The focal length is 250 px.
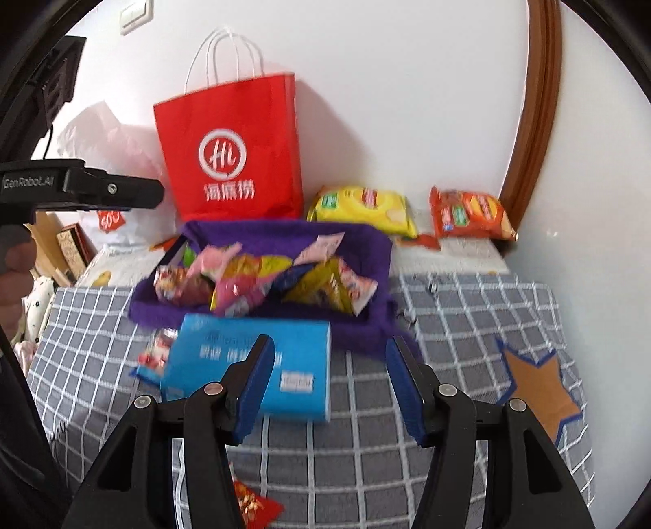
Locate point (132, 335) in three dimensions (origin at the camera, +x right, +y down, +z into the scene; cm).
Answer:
(-27.9, 8.2, 26.4)

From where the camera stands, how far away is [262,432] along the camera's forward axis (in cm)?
20.0

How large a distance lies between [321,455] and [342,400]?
0.061 meters

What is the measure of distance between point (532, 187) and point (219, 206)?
0.631 meters

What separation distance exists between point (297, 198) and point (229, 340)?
284mm

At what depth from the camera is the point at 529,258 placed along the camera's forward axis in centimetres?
42.9

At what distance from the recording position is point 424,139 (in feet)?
1.337

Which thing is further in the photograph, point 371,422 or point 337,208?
point 337,208

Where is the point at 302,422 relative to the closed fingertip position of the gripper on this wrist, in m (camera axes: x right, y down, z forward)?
(-0.029, 0.102, 0.081)

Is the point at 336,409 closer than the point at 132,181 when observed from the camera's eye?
No

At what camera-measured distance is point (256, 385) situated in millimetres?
84

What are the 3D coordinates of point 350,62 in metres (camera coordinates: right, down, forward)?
(0.032, -0.362, 0.308)

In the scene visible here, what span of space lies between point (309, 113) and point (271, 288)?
1.058 ft

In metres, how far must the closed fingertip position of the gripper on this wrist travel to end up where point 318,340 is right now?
0.088

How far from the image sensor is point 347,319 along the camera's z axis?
0.945ft

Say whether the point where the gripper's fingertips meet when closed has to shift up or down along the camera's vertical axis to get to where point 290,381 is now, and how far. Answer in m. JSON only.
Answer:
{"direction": "down", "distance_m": 0.046}

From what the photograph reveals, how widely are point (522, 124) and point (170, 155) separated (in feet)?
2.215

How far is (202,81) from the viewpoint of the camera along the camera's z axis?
0.308 metres

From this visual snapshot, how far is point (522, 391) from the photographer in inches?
8.22

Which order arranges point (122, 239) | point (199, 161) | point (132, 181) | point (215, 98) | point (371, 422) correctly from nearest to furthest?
point (132, 181) → point (371, 422) → point (215, 98) → point (199, 161) → point (122, 239)

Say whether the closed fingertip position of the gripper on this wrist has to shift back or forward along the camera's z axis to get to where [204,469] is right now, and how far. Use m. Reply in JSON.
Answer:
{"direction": "back", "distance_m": 0.089}

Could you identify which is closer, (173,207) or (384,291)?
(384,291)

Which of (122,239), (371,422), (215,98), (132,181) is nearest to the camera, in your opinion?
(132,181)

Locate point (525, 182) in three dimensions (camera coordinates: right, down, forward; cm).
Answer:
(42.0, -20.6, 39.5)

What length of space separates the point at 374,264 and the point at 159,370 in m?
0.296

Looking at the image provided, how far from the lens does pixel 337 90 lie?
0.348m

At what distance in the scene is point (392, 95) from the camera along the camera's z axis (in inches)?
13.80
